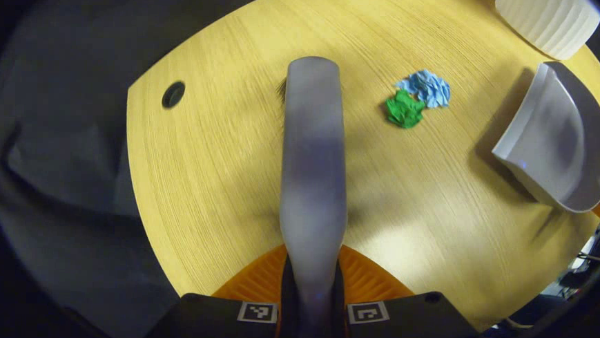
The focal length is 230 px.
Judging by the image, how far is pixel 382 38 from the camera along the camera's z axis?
0.235m

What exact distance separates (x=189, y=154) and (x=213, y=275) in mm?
188

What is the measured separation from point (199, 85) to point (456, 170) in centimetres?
37.4

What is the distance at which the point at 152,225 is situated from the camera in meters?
0.279

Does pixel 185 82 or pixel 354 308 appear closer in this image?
pixel 354 308

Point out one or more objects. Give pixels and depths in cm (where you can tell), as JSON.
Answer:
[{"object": "broom", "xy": [313, 157]}, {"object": "desktop", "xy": [217, 171], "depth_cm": 26.0}]

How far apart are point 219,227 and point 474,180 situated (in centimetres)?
30.7

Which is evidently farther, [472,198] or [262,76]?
[262,76]

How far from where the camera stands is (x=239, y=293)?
86mm

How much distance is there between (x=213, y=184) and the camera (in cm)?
25.9

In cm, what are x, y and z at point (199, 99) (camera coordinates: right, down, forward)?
(-15.1, -11.1, 28.4)

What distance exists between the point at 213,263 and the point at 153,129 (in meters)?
0.255

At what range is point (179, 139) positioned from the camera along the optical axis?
0.283 m

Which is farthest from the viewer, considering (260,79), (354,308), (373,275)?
(260,79)

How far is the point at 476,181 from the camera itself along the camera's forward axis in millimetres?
189

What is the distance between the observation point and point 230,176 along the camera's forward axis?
0.254 metres

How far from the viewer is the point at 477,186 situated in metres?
0.187

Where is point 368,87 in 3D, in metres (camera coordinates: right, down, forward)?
(0.081, -0.108, 0.232)
